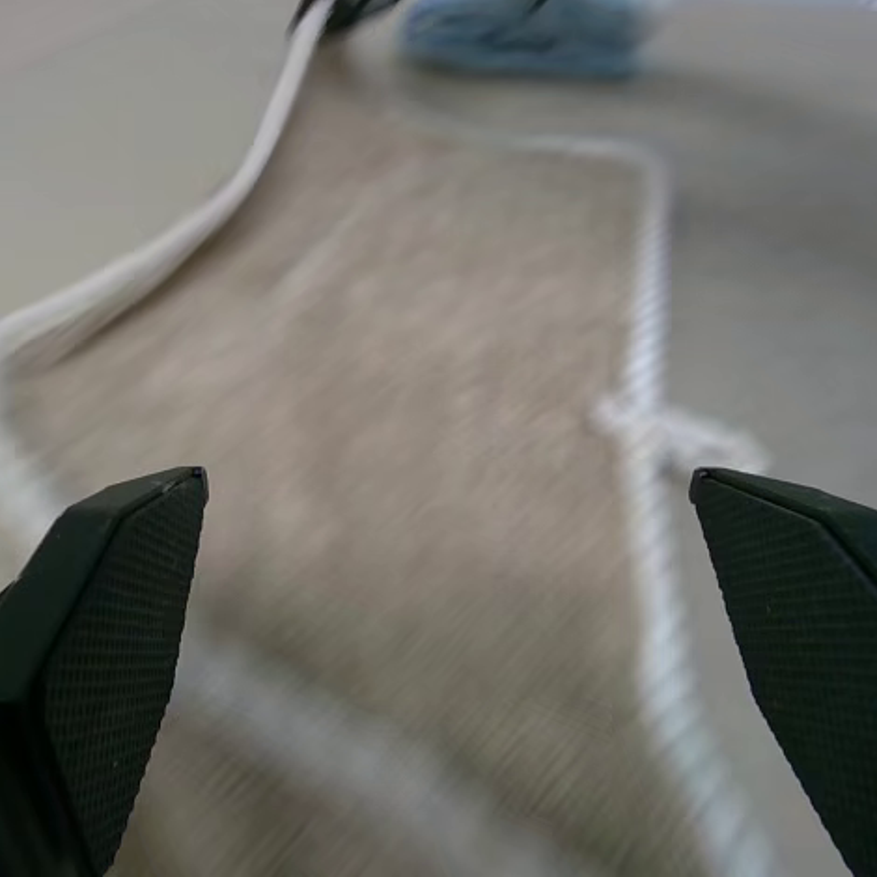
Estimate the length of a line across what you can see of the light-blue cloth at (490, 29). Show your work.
Real size ≈ 14.0 cm
Endpoints: (400, 29), (644, 29)
Size in the image = 644 − 400 = 244 px
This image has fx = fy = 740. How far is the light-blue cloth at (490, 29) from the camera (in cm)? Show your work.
Distance = focal length × real size / size in the image = 740 × 14.0 / 244 = 42.5 cm
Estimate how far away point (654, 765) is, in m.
0.133
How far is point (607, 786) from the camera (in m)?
0.130
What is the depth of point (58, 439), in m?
0.193
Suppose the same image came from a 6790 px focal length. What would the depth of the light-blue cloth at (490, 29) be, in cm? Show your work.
Distance = focal length × real size / size in the image = 6790 × 14.0 / 244 = 389.6 cm
